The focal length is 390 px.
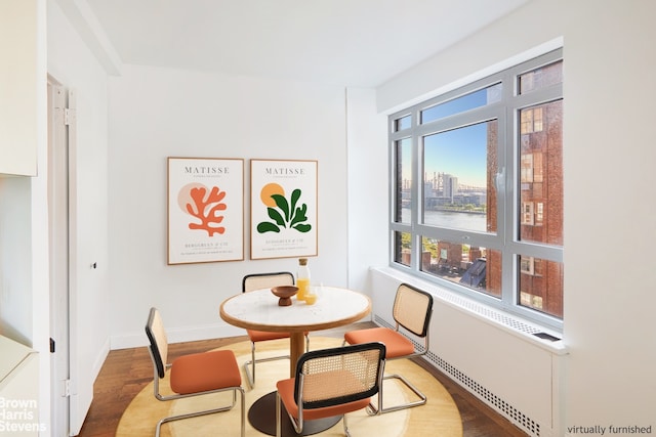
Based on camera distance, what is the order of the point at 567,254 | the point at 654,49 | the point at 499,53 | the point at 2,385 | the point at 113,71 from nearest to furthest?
the point at 2,385, the point at 654,49, the point at 567,254, the point at 499,53, the point at 113,71

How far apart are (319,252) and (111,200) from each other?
2.17m

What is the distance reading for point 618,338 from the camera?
196cm

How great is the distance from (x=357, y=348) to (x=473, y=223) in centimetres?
196

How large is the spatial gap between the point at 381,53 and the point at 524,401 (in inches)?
115

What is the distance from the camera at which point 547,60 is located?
102 inches

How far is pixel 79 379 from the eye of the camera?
2459 mm

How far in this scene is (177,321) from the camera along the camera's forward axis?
3947mm

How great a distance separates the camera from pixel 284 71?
395cm

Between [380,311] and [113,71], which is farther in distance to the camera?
[380,311]

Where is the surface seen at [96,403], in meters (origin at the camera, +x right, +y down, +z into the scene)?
(-1.65, 1.32, 2.76)

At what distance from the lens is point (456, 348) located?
3.04 m

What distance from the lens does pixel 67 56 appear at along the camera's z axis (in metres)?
2.47

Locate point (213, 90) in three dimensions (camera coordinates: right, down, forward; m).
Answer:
(-1.18, -1.32, 3.99)

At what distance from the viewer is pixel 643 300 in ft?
6.11

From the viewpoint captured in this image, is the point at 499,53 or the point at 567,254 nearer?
the point at 567,254

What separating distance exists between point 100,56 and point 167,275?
206cm

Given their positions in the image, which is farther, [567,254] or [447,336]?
[447,336]

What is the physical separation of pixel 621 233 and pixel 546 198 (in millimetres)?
710

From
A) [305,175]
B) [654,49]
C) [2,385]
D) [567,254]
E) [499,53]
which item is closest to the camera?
[2,385]

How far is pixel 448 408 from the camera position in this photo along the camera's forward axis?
266cm

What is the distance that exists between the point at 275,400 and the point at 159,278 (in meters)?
1.86

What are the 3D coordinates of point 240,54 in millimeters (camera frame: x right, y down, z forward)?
(-790, -1478, 3494)
